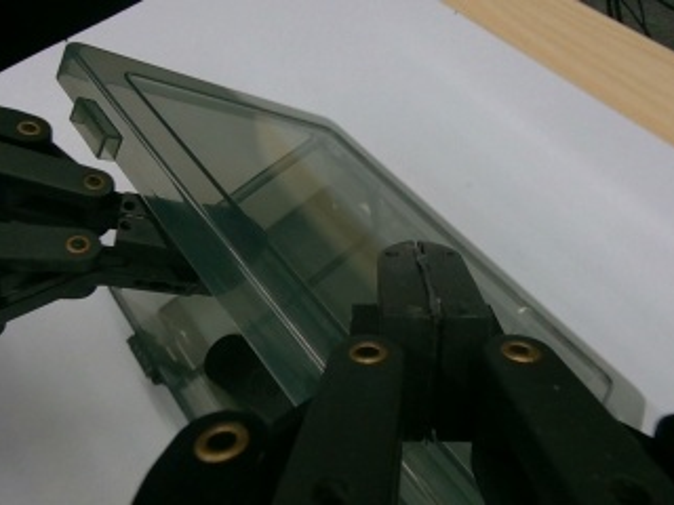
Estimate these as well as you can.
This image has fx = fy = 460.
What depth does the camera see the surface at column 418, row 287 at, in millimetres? ~89 mm
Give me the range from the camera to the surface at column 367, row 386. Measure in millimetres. ~64 mm
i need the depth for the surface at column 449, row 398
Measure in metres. ~0.079 m
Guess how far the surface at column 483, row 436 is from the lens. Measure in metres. ~0.072 m
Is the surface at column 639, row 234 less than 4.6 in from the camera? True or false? false
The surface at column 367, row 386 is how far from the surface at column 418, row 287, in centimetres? ~3.0 cm
